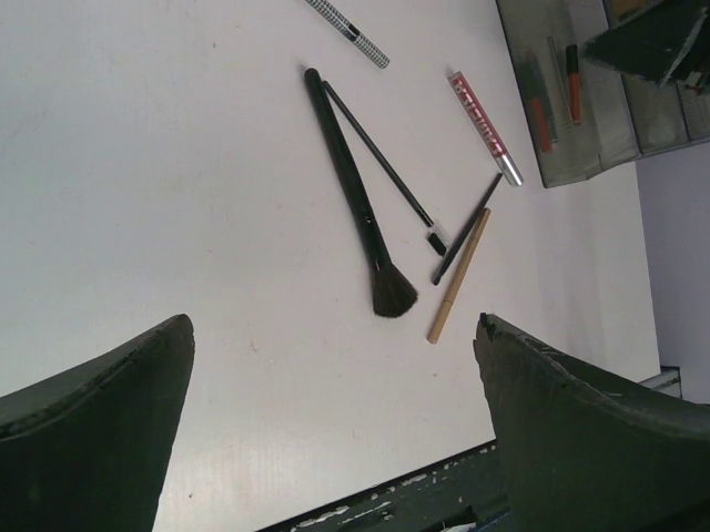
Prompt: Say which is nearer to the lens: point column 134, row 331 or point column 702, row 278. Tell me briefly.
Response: Point column 134, row 331, I think.

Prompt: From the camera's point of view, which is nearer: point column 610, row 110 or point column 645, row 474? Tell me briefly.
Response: The closer one is point column 645, row 474.

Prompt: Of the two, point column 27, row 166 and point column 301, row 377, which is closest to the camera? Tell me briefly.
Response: Pretty sure it's point column 27, row 166.

